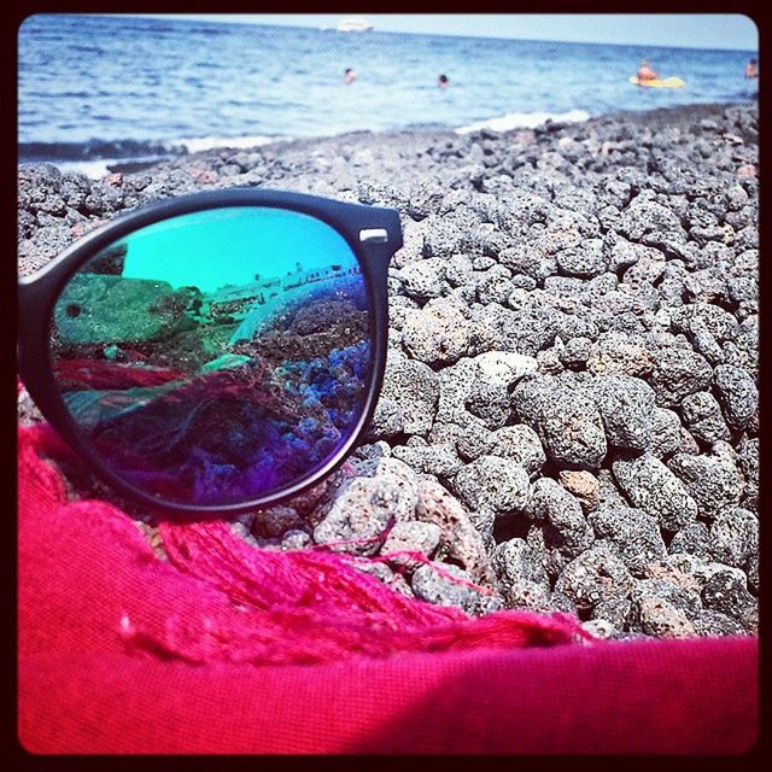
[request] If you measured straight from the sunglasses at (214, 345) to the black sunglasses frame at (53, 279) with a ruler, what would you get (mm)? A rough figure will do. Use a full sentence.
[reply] The sunglasses at (214, 345) and the black sunglasses frame at (53, 279) are 30 millimeters apart.
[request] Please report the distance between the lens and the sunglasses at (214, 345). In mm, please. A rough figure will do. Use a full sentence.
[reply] The sunglasses at (214, 345) lies at roughly 183 millimeters from the camera.
